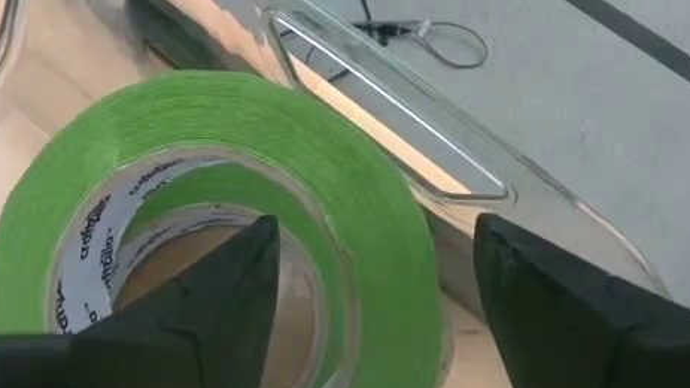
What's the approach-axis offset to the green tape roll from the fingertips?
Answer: 0.8 inches
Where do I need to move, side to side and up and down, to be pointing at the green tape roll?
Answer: left 1.8 inches, then up 0.5 inches
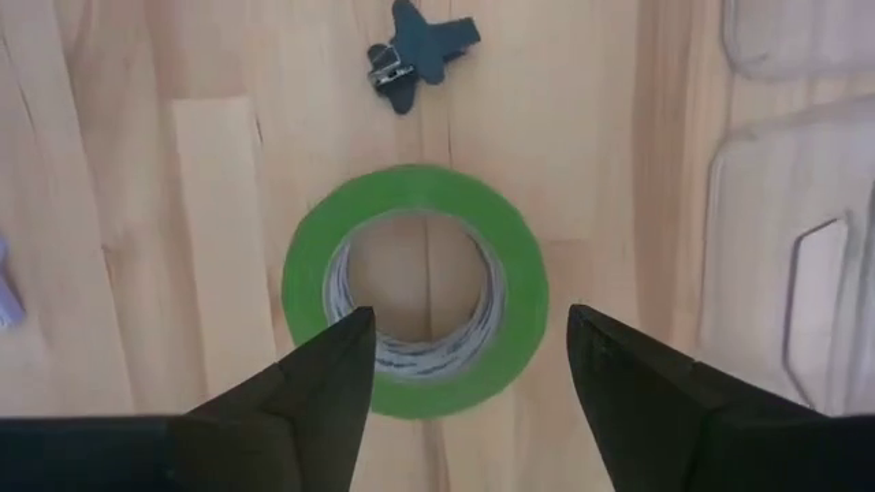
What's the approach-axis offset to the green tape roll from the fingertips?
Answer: 3.7 inches
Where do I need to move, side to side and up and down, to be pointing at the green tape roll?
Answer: left 0.7 inches, then up 0.5 inches
